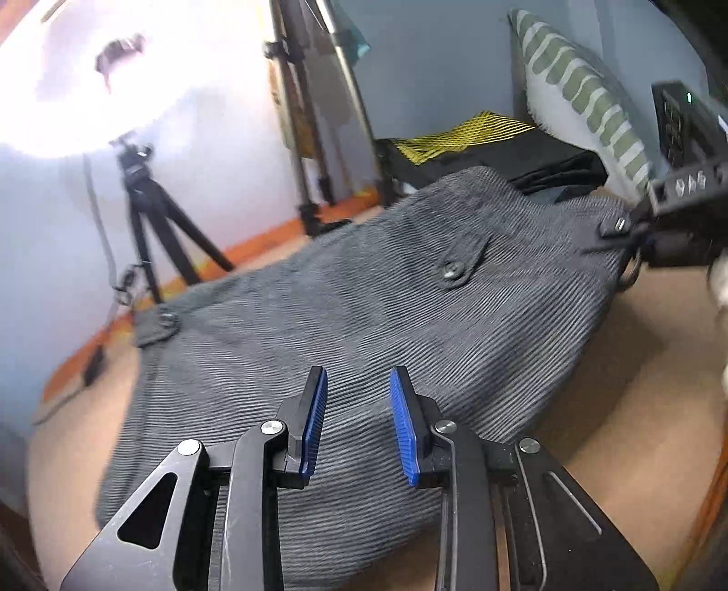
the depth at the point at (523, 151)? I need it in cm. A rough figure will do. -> 26 cm, roughly.
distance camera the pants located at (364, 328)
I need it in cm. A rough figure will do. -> Around 19 cm.
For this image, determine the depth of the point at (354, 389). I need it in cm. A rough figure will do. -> The point at (354, 389) sits about 16 cm away.
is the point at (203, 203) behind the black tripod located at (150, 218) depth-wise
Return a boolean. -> true
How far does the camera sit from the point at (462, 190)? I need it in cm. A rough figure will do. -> Close to 22 cm.
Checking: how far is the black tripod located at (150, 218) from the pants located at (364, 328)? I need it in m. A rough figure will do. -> Close to 0.22 m.
